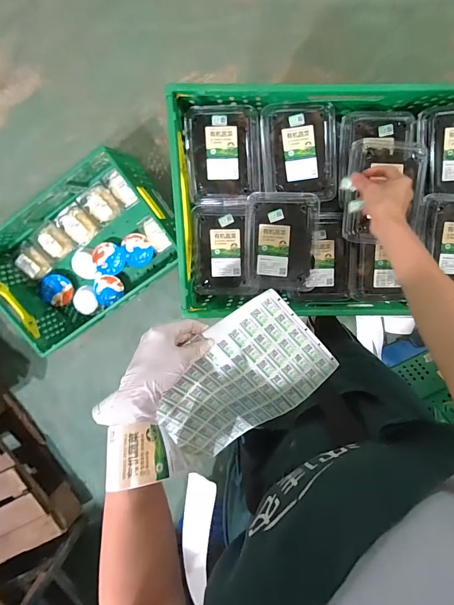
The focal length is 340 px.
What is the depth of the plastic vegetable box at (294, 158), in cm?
63.1
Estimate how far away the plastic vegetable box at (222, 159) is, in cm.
63.5
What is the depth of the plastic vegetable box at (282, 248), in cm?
62.4
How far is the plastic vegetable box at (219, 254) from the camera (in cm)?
67.9
